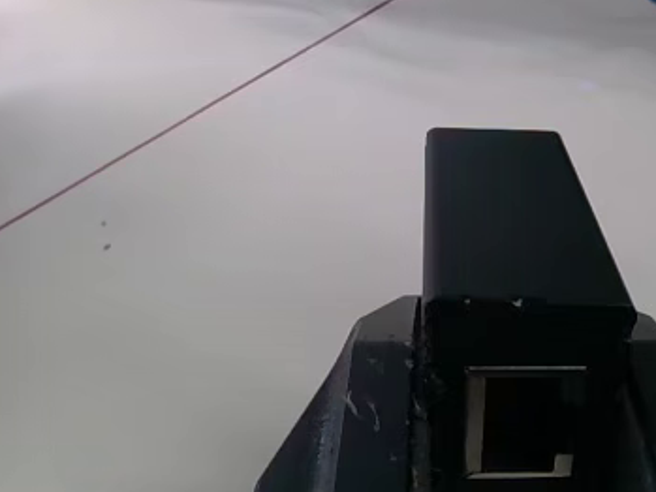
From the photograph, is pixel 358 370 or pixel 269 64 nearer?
pixel 358 370

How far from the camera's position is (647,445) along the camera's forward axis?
6.3cm

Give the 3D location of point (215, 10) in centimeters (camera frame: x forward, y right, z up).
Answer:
(29.5, -4.3, 9.1)

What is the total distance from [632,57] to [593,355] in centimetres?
19.3

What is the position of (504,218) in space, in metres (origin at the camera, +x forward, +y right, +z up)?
(0.080, 0.019, 0.003)

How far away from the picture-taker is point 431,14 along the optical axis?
0.28m

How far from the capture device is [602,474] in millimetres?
72

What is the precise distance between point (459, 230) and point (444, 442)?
0.88 inches

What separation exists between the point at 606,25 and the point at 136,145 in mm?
163

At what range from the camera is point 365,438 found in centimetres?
6.6

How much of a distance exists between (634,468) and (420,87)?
0.18 metres

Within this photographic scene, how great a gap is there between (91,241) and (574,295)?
143 millimetres

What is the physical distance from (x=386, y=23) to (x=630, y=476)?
233 millimetres

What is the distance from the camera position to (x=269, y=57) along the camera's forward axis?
0.849ft

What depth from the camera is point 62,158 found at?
21.8 centimetres

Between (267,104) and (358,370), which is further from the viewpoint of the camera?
(267,104)

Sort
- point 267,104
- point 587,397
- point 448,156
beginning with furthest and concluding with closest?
1. point 267,104
2. point 448,156
3. point 587,397

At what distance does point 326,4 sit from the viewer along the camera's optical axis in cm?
29.1

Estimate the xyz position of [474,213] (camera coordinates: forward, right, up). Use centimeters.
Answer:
(8.1, 1.6, 0.4)

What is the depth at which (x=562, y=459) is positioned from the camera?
72 mm

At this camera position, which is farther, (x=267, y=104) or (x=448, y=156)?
(x=267, y=104)

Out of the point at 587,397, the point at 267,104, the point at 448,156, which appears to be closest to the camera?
the point at 587,397

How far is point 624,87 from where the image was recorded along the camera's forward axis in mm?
217
